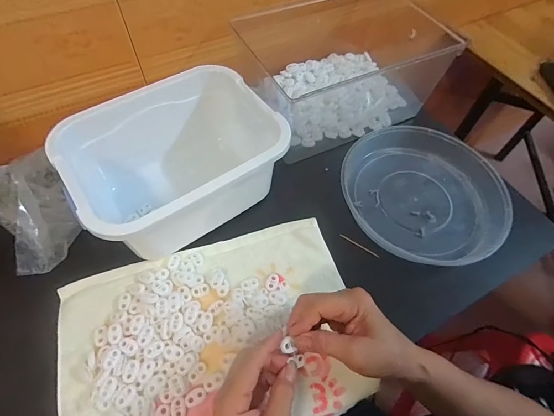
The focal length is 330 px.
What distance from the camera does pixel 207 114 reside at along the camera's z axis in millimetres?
515

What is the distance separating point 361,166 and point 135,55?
0.375 metres

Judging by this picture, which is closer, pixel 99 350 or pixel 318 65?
pixel 99 350

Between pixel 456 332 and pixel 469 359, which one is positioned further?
pixel 456 332

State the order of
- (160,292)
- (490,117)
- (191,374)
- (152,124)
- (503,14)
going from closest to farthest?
(191,374)
(160,292)
(152,124)
(503,14)
(490,117)

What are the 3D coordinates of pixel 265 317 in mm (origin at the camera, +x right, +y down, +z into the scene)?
(-13, 130, 389)

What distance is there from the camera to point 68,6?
1.312 feet

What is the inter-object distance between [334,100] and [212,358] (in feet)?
1.463

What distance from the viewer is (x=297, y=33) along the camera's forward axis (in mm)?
598

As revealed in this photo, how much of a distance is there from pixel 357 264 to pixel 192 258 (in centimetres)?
31.2

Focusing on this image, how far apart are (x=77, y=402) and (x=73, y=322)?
8.7cm

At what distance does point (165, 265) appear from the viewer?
1.380 feet

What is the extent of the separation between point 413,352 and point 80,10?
21.41 inches

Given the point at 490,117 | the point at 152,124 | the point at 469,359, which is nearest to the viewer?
the point at 152,124

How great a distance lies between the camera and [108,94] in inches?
20.32

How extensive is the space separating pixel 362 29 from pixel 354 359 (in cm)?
63.0

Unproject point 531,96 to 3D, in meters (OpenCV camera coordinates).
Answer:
(0.535, -0.234, 0.693)

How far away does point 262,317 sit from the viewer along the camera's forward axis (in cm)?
38.9

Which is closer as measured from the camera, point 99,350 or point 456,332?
point 99,350

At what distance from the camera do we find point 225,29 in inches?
20.19

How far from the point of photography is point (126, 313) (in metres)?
0.385

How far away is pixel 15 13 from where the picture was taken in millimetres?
380

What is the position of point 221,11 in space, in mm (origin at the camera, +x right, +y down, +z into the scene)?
(-83, -295, 495)
